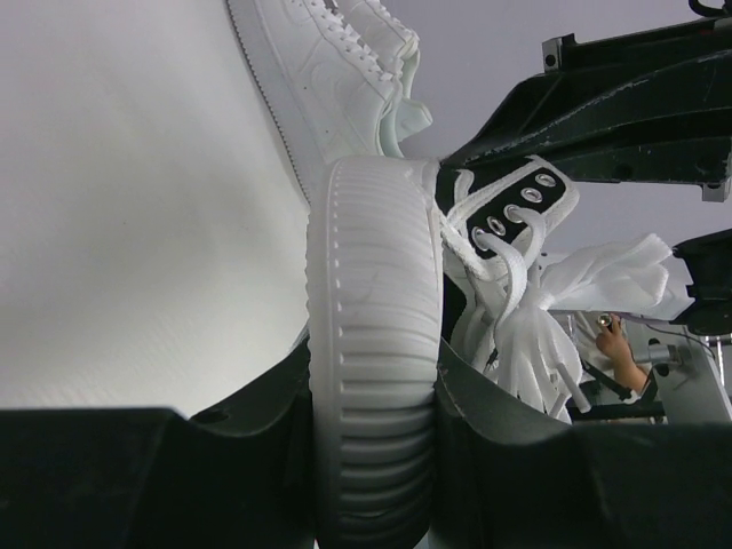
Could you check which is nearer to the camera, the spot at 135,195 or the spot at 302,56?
spot at 135,195
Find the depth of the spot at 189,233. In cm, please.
30.4
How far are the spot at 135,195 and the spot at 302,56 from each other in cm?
21.1
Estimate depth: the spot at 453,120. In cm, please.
71.7
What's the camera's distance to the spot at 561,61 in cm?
23.5
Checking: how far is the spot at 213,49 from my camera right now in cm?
36.4
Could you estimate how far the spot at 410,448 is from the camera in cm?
8.8
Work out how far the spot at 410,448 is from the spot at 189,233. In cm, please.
26.1
